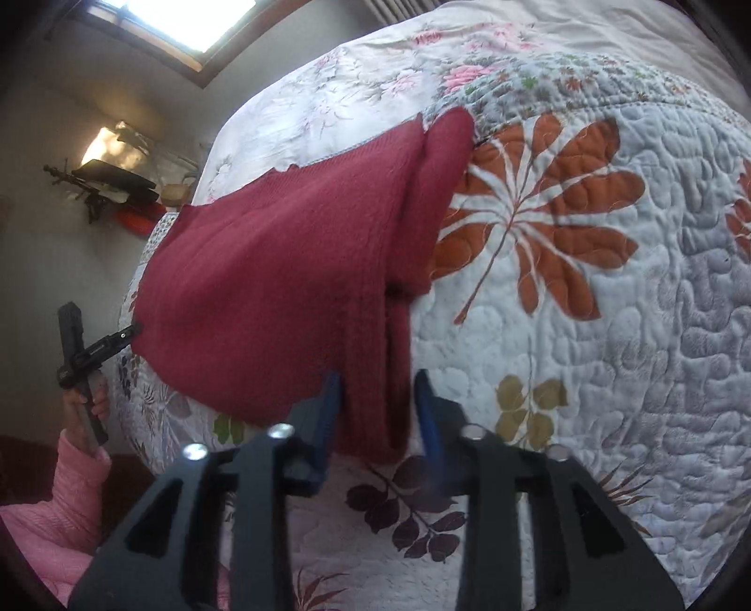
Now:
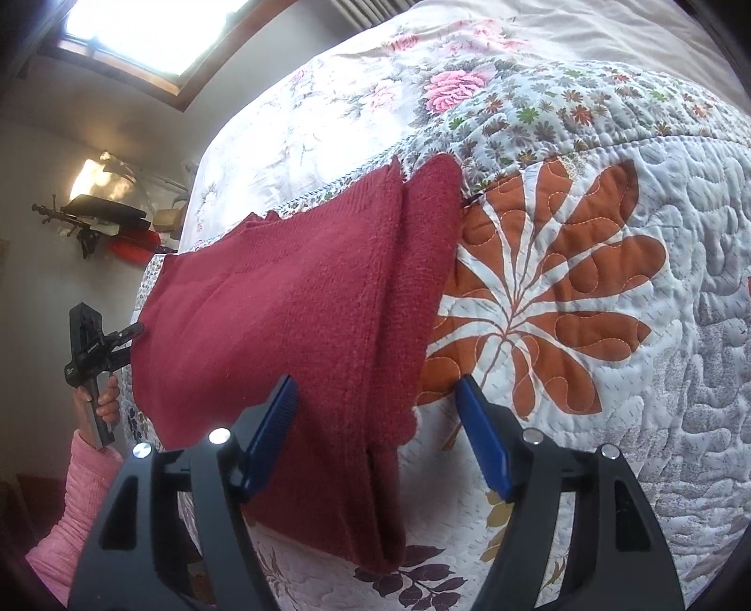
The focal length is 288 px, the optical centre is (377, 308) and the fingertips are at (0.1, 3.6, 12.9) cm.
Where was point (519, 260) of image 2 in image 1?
[519, 176]
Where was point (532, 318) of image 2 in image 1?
[531, 223]
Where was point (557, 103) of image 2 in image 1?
[554, 74]
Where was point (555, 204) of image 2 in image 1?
[549, 140]
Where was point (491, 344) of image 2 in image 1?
[497, 231]
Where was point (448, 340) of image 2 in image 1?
[459, 225]
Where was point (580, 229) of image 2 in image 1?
[570, 161]
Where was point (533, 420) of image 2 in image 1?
[537, 318]
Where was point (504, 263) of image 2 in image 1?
[507, 174]
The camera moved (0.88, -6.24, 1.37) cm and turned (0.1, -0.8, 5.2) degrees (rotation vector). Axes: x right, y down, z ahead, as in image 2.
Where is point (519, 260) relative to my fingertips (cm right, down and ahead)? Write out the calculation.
Match in image 1: (519, 176)
Lens distortion: too large to triangulate
Estimated depth ≈ 12.8 cm
Right of the camera ≈ 7.0 cm
Down from the camera ≈ -2.4 cm
From the fingertips = (right, down, depth) - fingertips = (7.0, -2.4, 12.8) - (0.1, 3.6, 12.9) = (6.9, -6.0, -0.1) cm
Between the fingers? no
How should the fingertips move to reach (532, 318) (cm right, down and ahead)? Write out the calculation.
Match in image 1: (531, 223)
Lens distortion: too large to triangulate
Estimated depth ≈ 12.9 cm
Right of the camera ≈ 7.7 cm
Down from the camera ≈ 0.5 cm
From the fingertips = (right, down, depth) - fingertips = (7.7, 0.5, 12.9) - (0.1, 3.6, 12.9) = (7.6, -3.1, 0.0) cm
Between the fingers? no
